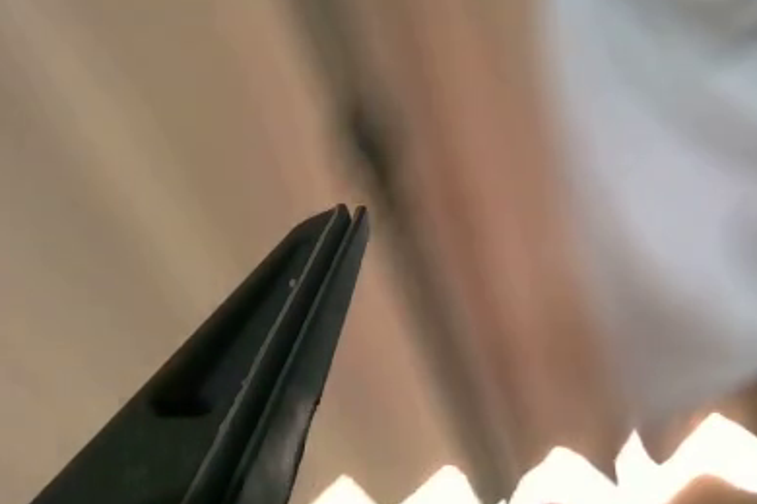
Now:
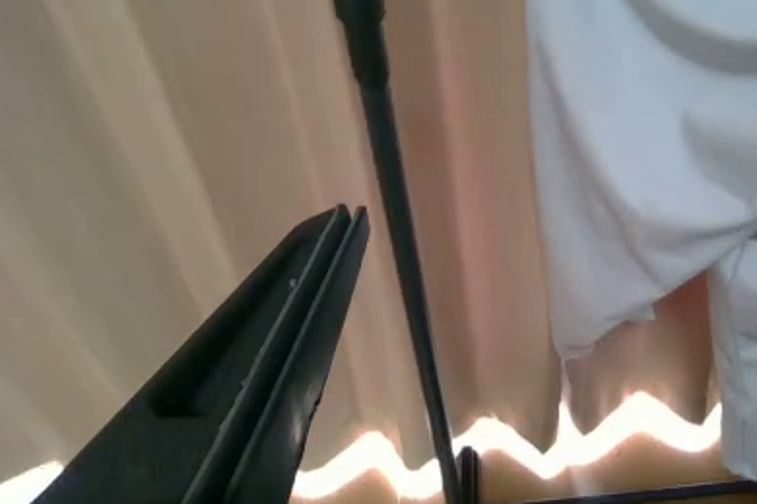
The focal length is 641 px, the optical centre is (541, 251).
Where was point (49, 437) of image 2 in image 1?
hidden
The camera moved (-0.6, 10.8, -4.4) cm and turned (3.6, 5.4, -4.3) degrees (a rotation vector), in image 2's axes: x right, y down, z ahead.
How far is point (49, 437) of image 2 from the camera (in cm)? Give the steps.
In image 1: hidden, so can't triangulate
Depth by eye ~ 100.9 cm
